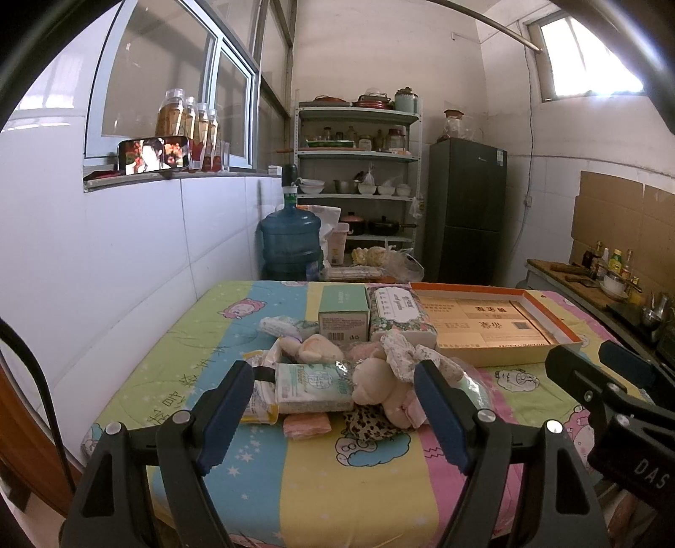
Input: Is the light green box at (343, 309) too wide to grasp if the fingers open to 4 centimeters? Answer in JSON.
Output: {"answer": true}
Input: I need the light green box at (343, 309) at the dark fridge at (467, 172). Do I move it left or right in the picture? Answer in JSON.
Output: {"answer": "right"}
Input: The dark fridge at (467, 172) is fixed. To meet it, should the light green box at (343, 309) go farther from the camera or closer to the camera? Reply with one of those two words. Answer in JSON.
Output: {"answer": "farther"}
Input: Compared with the dark fridge at (467, 172), is the light green box at (343, 309) down or up in the picture? Answer in JSON.
Output: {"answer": "down"}
